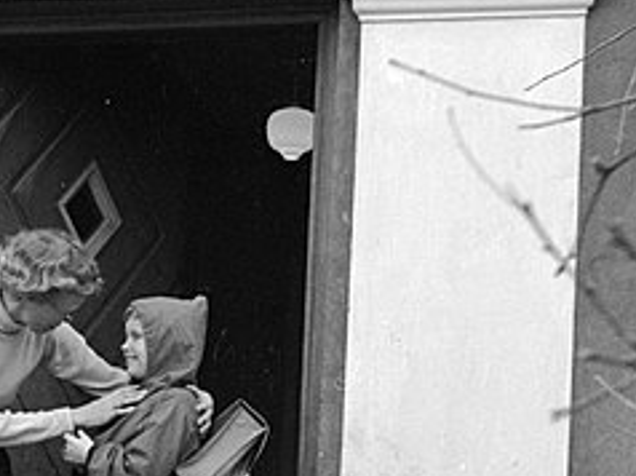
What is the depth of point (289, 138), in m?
10.211
